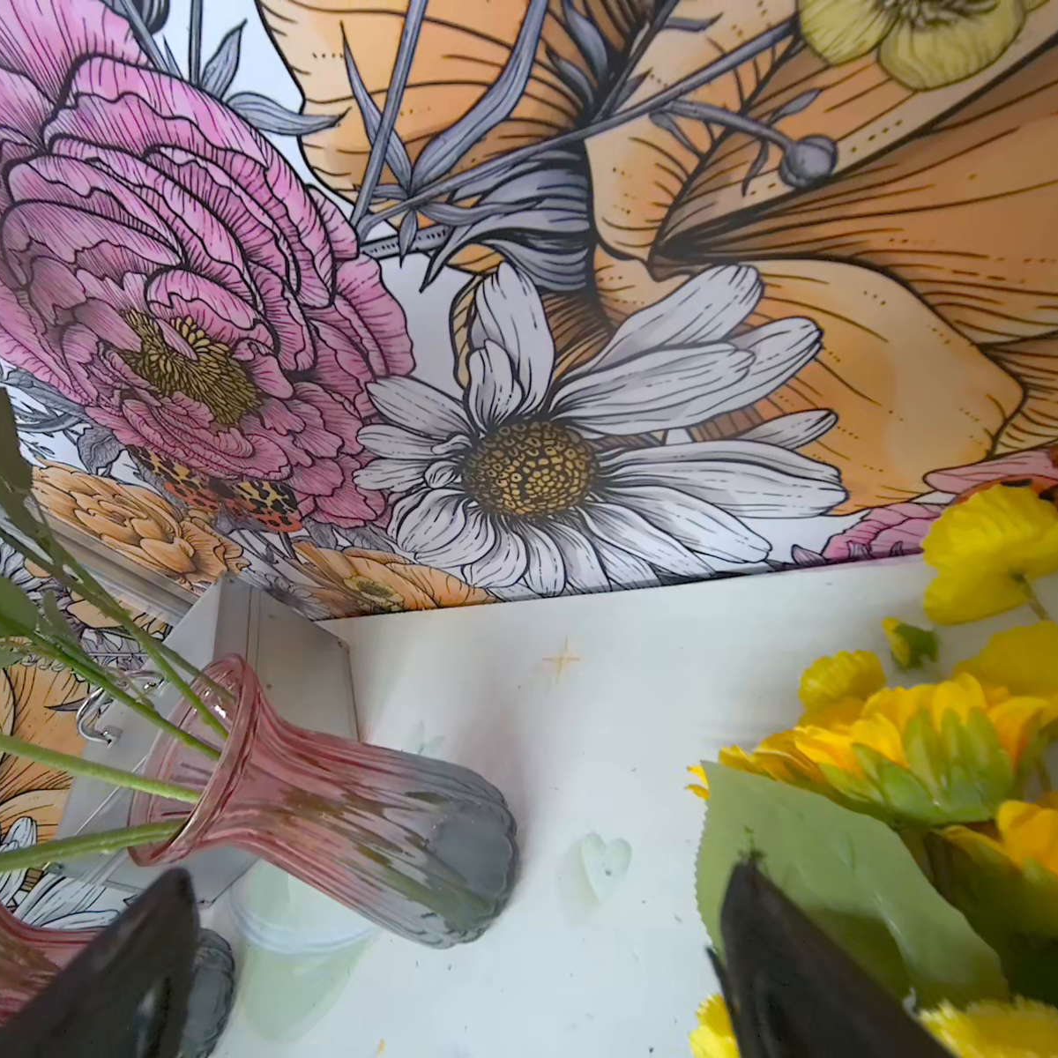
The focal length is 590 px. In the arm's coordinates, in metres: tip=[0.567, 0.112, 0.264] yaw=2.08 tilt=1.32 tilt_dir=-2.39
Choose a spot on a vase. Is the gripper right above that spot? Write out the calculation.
Vase: at (341, 826)
Going straight down, the gripper lands at: (901, 1053)
Gap right in the picture ≈ -0.195 m
Gap up in the picture ≈ 0.089 m
Picture right, in the arm's axes = (cos(yaw), sin(yaw)) = (cos(2.08), sin(2.08)) = (-0.487, 0.873)
Picture up, in the arm's axes = (-sin(yaw), cos(yaw)) = (-0.873, -0.487)
Move = gap right * picture right + gap up * picture up = -0.195 * (-0.487, 0.873) + 0.089 * (-0.873, -0.487) = (0.017, -0.214) m
Target = tip + move = (0.567, 0.112) + (0.017, -0.214) = (0.584, -0.102) m
Distance to move = sqrt(0.017^2 + (-0.214)^2) = 0.215 m
Lined up (within 0.02 m)? 0.215 >= 0.02, so no
